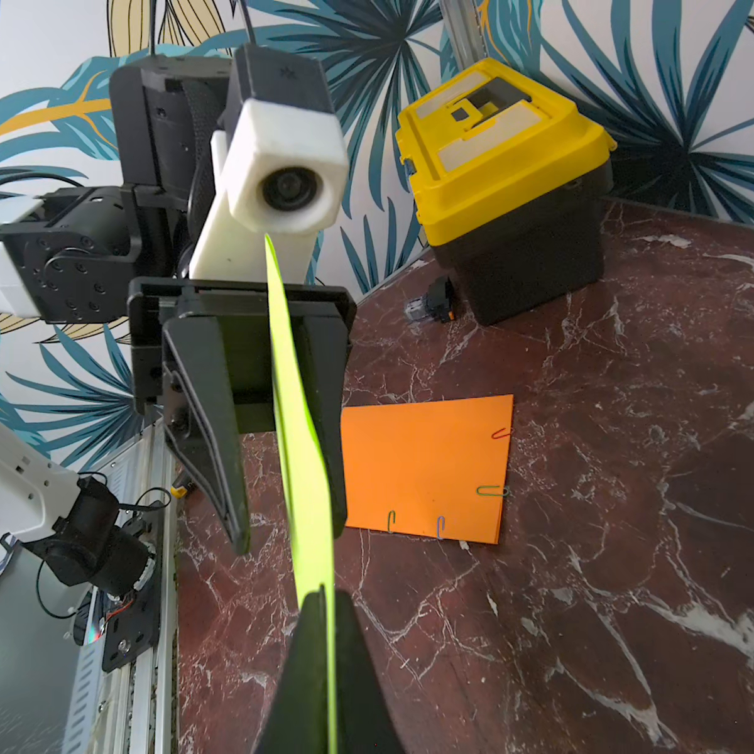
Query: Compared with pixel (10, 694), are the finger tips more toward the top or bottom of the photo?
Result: The finger tips are nearer the top of the photo than pixel (10, 694).
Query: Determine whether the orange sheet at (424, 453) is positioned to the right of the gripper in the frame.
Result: yes
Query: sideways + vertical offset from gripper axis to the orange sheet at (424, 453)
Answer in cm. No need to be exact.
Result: The gripper should go 10 cm to the right and 18 cm down.
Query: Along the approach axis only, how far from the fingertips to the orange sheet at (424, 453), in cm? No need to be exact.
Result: The orange sheet at (424, 453): 30 cm.
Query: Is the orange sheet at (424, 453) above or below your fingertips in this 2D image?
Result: In the 2D image, the orange sheet at (424, 453) is above the fingertips.
